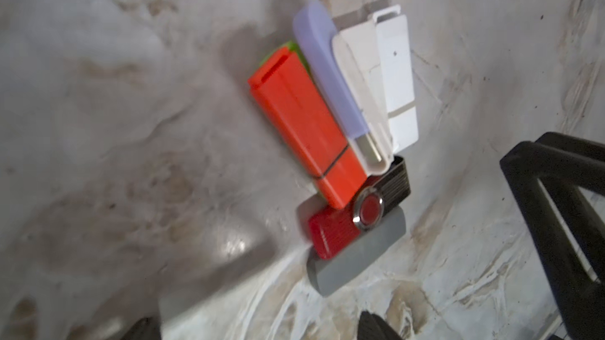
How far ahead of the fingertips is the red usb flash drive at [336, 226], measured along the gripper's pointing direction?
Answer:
That'd be 0.026 m.
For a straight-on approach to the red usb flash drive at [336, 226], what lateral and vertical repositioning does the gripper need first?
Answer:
0.030 m right and 0.019 m up.
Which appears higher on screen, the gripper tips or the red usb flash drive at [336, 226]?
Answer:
The red usb flash drive at [336, 226] is higher in the image.
